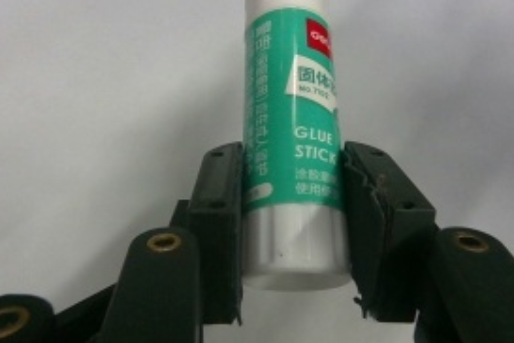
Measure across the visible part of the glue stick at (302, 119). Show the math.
Actual size ≈ 1.9 cm
Endpoints: (245, 119), (336, 119)
Size in pixels = 336 − 245 = 91 px
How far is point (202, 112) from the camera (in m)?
0.193
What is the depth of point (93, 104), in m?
0.187
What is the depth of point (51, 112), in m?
0.182
